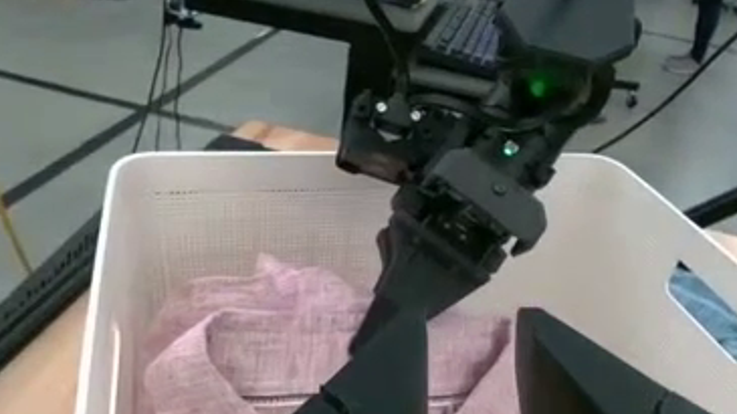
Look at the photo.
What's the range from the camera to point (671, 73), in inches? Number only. 170.6
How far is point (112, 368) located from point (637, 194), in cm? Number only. 36.9
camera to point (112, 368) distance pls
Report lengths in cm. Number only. 30.1
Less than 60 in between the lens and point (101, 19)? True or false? false
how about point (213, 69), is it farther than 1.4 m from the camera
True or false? true
